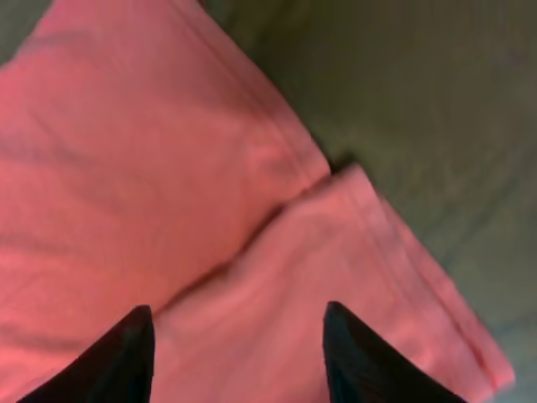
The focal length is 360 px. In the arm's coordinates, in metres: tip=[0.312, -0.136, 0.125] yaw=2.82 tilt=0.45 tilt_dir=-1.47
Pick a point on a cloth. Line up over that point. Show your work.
Cloth: at (113, 161)
Going straight down, the gripper lands at: (279, 252)
Error right in the image ≈ -0.113 m
Error up in the image ≈ 0.057 m
Image right, in the arm's axes = (cos(yaw), sin(yaw)) = (cos(2.82), sin(2.82)) = (-0.949, 0.316)
Image up, in the arm's axes = (-sin(yaw), cos(yaw)) = (-0.316, -0.949)
Move = error right * image right + error up * image up = -0.113 * (-0.949, 0.316) + 0.057 * (-0.316, -0.949) = (0.089, -0.090) m
Target = tip + move = (0.312, -0.136) + (0.089, -0.090) = (0.401, -0.226) m
Length of the move = sqrt(0.089^2 + (-0.090)^2) = 0.127 m
Already lined up (within 0.02 m)? 0.127 >= 0.02, so no
